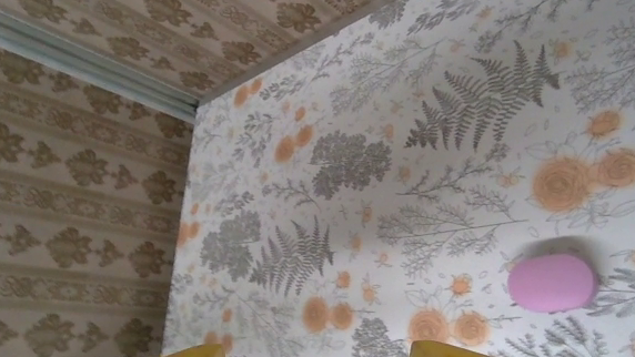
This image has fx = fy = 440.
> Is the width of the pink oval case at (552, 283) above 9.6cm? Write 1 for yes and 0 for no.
0
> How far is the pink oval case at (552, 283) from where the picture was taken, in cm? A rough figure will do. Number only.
31
